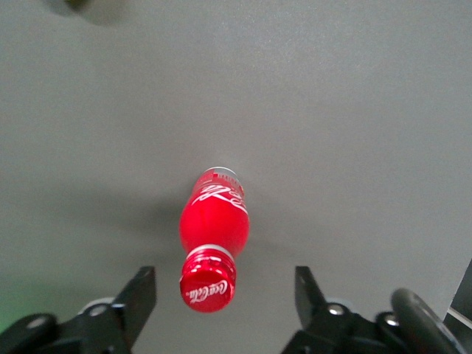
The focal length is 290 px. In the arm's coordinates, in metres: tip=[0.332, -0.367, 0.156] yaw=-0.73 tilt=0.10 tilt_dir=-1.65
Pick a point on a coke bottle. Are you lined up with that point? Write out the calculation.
Coke bottle: at (214, 229)
Going straight down, the gripper lands at: (221, 275)
Gap right in the picture ~ -0.004 m
Gap up in the picture ~ 0.022 m
Picture right, in the arm's axes = (cos(yaw), sin(yaw)) = (cos(-0.73), sin(-0.73)) = (0.745, -0.667)
Picture up, in the arm's axes = (-sin(yaw), cos(yaw)) = (0.667, 0.745)
Move = gap right * picture right + gap up * picture up = -0.004 * (0.745, -0.667) + 0.022 * (0.667, 0.745) = (0.012, 0.019) m
Goal = tip + move = (0.332, -0.367) + (0.012, 0.019) = (0.344, -0.348) m
Distance to move = sqrt(0.012**2 + 0.019**2) = 0.022 m
Lined up (within 0.02 m)? 0.022 >= 0.02, so no
